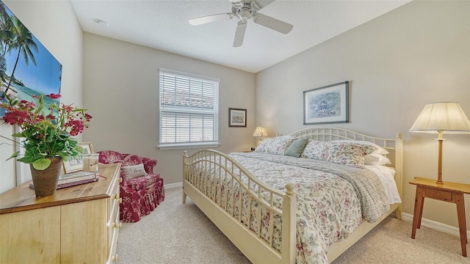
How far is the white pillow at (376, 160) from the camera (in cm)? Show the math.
Opposite edges: (364, 160), (390, 161)
Actual size ≈ 33.3 cm
Apparent size = √((390 - 364)² + (161 - 160)²) = 26 px
Focal length ≈ 180 px
Depth = focal length × actual size / apparent size = 180 × 33.3 / 26 = 230.5 cm
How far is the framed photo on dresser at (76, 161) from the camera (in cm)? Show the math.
Opposite edges: (90, 142), (65, 173)
Actual size ≈ 28.1 cm
Apparent size = √((90 - 65)² + (173 - 142)²) = 40 px
Depth = focal length × actual size / apparent size = 180 × 28.1 / 40 = 126.5 cm
